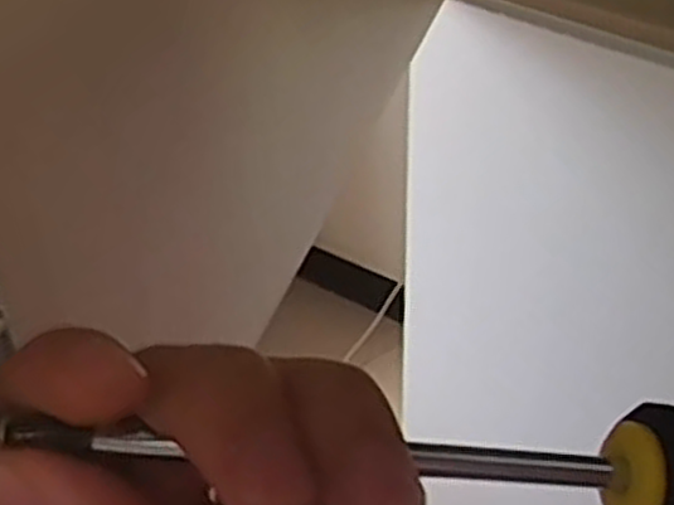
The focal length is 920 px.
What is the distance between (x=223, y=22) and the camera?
62.0cm

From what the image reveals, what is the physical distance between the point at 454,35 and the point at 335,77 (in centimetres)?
14.3

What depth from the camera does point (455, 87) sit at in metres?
0.509

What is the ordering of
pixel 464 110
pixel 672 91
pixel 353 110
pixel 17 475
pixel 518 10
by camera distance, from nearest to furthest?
pixel 17 475, pixel 672 91, pixel 518 10, pixel 464 110, pixel 353 110

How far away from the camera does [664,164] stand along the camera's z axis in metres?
0.460

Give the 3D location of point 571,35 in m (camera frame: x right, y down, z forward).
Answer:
(0.116, -0.108, 0.442)

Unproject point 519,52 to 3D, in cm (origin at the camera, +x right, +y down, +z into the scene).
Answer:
(9.4, -10.4, 46.4)

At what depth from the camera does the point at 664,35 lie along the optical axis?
42.6 centimetres

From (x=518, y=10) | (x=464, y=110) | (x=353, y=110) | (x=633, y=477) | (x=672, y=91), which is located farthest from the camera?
(x=353, y=110)

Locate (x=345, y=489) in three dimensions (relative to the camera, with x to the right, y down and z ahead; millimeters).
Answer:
(1, 31, 124)

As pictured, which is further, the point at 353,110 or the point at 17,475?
the point at 353,110

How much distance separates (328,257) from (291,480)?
151.3 centimetres

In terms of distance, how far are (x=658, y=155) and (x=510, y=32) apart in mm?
99

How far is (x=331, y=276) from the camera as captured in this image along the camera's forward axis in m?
1.648

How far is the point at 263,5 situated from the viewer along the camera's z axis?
0.606m

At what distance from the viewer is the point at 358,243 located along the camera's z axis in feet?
5.230

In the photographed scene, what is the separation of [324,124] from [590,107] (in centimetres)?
21.3

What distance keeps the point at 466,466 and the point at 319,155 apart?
0.500 metres

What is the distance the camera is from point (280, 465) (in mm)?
123

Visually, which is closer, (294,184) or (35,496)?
(35,496)

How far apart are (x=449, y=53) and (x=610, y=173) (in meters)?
0.110

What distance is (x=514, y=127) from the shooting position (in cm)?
50.6

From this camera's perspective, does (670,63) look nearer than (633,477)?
No
